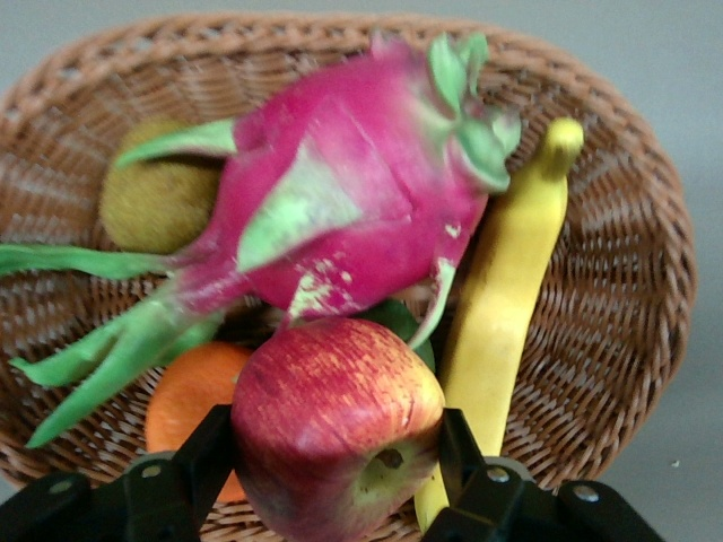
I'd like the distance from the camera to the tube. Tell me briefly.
I can't spot any tube.
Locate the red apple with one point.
<333, 418>
